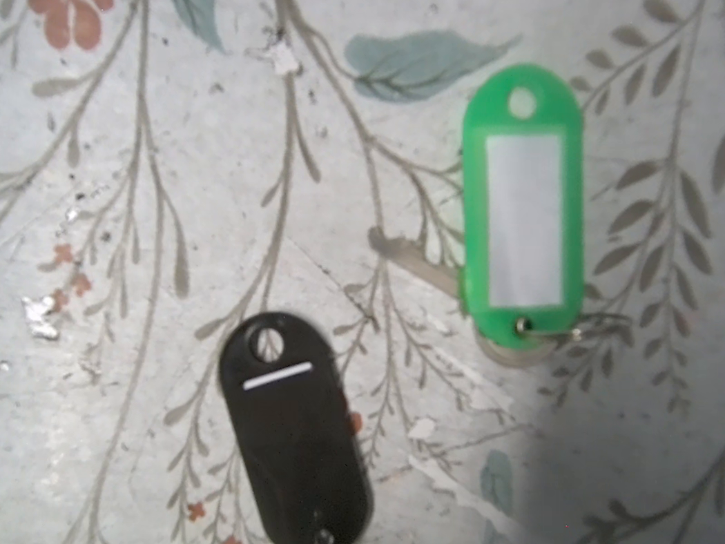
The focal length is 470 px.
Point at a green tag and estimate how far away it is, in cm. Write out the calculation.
Location: (524, 139)
Edge pixels: (464, 206), (582, 206)
Size in pixels = 582 - 464 = 118 px
Physical size: about 2.2 cm
Distance = focal length * physical size / size in pixels = 470 * 2.2 / 118 = 8.8 cm
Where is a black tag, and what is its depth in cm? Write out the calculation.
Location: (284, 397)
Edge pixels: (260, 314), (322, 528)
Size in pixels = sqrt((322 - 260)^2 + (528 - 314)^2) = 223 px
Physical size: about 4.3 cm
Distance = focal length * physical size / size in pixels = 470 * 4.3 / 223 = 9.1 cm
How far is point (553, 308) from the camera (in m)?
0.088
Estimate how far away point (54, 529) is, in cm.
9.7
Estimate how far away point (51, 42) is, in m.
0.086
